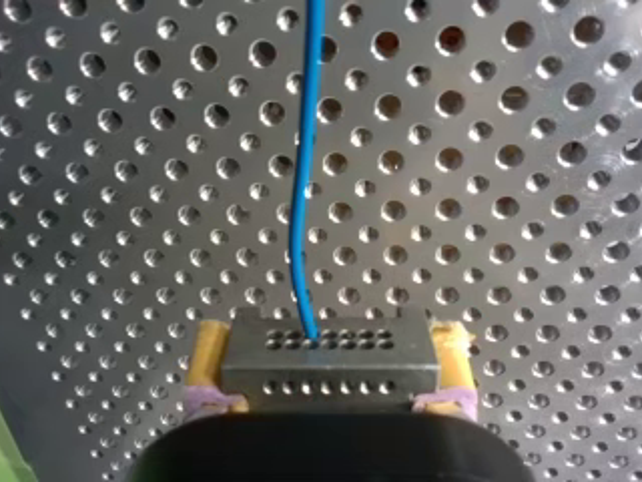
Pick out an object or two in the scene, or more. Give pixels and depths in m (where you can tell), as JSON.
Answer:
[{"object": "perforated table", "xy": [576, 201], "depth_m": 0.215}, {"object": "small metal connector", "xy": [328, 372]}, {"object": "blue cable", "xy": [301, 181]}]

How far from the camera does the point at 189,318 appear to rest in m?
0.268

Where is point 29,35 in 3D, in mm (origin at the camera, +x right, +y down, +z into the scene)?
(-98, -69, 206)

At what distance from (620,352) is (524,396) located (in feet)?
0.145

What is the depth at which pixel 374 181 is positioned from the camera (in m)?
0.219

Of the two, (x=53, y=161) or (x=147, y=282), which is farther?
(x=147, y=282)

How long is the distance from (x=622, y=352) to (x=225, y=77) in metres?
0.192

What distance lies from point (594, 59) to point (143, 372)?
0.761 ft

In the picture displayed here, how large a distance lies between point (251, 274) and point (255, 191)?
3.8 cm

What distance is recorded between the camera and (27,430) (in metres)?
0.329

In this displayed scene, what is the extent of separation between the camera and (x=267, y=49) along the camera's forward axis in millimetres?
202

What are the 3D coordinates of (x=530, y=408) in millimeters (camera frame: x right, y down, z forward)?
(94, 75, 271)

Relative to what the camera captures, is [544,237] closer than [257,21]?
No

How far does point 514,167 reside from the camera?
209 millimetres

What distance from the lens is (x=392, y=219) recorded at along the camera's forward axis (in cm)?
22.8

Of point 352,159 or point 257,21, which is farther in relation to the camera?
point 352,159

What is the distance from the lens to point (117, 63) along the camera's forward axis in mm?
207

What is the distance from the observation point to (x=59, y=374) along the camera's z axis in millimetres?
304
